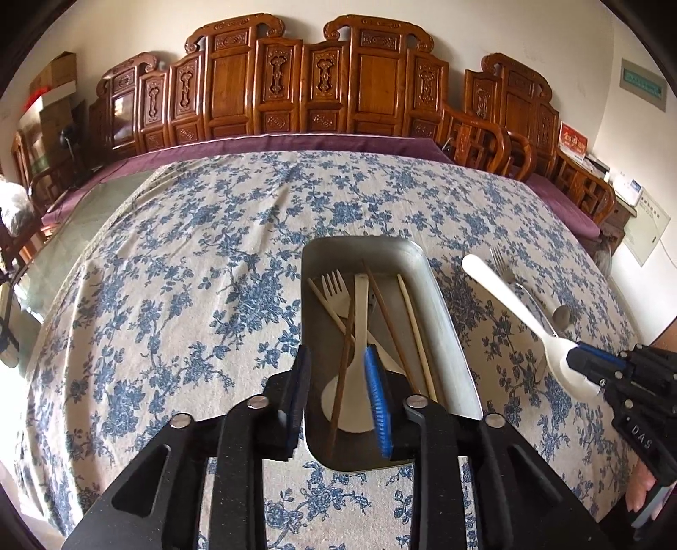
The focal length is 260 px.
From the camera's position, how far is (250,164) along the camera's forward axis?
0.505 meters

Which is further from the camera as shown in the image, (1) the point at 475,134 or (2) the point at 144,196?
(1) the point at 475,134

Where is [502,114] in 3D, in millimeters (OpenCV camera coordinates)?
(881, -930, 945)

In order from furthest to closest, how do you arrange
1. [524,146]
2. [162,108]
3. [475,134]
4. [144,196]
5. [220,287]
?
1. [162,108]
2. [475,134]
3. [524,146]
4. [144,196]
5. [220,287]

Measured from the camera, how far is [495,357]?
0.767ft

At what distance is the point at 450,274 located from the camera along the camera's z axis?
311 mm

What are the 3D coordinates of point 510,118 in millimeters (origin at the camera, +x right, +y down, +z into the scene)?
(934, -922, 952)

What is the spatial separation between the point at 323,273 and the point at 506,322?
22.5 cm

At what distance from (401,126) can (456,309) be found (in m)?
1.119

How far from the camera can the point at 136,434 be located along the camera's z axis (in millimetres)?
155

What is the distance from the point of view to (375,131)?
1.061 meters

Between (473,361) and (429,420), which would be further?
(473,361)

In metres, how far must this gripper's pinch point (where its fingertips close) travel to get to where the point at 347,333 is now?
0.105

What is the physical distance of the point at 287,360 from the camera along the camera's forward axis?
8.84 inches

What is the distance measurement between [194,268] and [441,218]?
37.9 cm

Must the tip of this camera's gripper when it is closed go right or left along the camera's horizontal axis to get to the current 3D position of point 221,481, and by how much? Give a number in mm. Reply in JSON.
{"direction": "left", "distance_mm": 27}

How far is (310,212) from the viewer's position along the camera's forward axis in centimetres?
38.1

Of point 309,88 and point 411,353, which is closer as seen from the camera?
point 411,353

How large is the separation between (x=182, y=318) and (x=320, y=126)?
1125mm

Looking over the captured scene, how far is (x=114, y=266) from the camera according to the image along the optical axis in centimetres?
28.6

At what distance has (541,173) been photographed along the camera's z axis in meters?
1.098

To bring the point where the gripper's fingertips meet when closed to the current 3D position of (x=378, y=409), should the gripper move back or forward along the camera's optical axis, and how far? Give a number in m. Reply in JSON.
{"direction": "back", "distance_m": 0.050}

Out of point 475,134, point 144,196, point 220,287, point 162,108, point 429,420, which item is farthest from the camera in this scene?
point 162,108

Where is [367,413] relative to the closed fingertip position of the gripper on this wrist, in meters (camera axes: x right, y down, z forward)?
(0.022, 0.056, 0.042)

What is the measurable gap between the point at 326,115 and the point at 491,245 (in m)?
1.021

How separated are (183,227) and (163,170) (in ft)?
1.063

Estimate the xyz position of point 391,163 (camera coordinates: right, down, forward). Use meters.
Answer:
(0.123, -0.288, 0.542)
